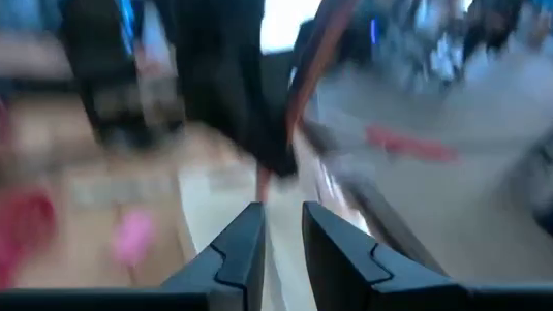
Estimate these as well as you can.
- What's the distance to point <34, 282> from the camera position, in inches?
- Approx. 11.9 in.
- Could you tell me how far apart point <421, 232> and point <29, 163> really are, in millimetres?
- Approx. 1849 mm.
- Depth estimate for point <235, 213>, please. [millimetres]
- Approx. 445 mm.
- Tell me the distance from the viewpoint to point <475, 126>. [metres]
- Approx. 3.112 m.
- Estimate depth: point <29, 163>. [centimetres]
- Approx. 39.8 cm.
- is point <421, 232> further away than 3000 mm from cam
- No.
